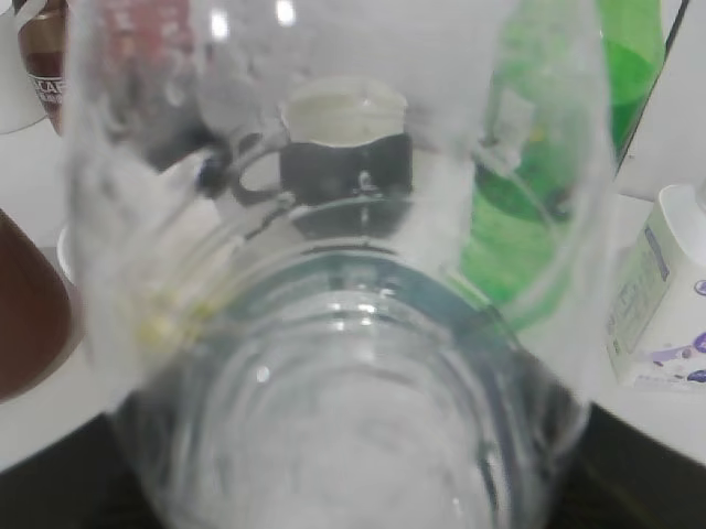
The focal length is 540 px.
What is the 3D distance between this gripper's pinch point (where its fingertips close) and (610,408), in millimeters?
197

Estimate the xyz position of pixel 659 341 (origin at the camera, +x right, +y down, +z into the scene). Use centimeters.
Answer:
(13.8, 4.4, 24.9)

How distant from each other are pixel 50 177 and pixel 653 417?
41.0 cm

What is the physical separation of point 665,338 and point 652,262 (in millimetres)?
35

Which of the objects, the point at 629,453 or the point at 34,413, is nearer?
the point at 629,453

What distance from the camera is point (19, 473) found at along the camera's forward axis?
2.60 inches

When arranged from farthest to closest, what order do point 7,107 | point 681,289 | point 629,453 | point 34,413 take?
point 7,107, point 34,413, point 681,289, point 629,453

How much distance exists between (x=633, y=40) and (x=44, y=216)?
1.189 feet

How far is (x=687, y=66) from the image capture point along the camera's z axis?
12.21 inches

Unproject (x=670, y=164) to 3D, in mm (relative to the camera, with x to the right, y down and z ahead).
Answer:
(205, -52, 355)

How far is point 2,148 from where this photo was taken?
425 mm

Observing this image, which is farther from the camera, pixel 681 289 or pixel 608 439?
pixel 681 289

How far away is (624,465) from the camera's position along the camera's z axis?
6.6 centimetres

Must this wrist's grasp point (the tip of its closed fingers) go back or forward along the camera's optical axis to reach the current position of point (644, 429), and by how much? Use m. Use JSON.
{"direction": "forward", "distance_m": 0.135}

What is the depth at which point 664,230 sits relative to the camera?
23.6 centimetres

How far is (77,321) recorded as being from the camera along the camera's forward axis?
31.2 cm

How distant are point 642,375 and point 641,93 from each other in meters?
0.134

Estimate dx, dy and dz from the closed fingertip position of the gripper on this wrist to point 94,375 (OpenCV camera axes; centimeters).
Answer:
(-13.6, 4.3, 16.5)

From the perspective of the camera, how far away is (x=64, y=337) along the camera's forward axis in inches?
11.58

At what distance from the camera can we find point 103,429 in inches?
3.03

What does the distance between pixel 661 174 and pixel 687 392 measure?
157 millimetres

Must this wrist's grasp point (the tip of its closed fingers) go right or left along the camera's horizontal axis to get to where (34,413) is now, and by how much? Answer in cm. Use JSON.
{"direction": "left", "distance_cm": 16.1}

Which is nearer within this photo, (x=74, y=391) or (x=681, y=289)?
(x=681, y=289)

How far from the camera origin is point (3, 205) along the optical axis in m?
0.379

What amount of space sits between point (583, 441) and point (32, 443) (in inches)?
10.95

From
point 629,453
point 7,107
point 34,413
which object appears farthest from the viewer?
point 7,107

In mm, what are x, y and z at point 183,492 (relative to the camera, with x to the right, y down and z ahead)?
(-25, 36, 80)
